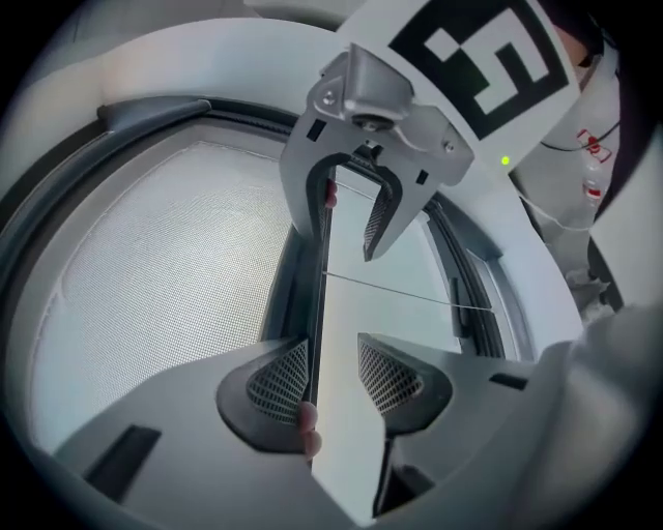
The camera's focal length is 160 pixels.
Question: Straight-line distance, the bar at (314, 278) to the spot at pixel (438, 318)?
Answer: ~287 mm.

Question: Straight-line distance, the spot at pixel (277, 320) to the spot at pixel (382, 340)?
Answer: ~79 mm.

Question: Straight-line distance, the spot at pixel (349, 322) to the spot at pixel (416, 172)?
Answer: ~180 mm.

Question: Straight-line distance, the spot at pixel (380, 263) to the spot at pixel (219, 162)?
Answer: ~409 mm.

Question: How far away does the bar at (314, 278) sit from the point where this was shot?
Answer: ~132 mm.

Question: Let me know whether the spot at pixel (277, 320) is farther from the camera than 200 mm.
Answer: No.

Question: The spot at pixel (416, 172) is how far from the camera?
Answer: ~83 mm.

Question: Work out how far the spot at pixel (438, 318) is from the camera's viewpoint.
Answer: ~271 mm.

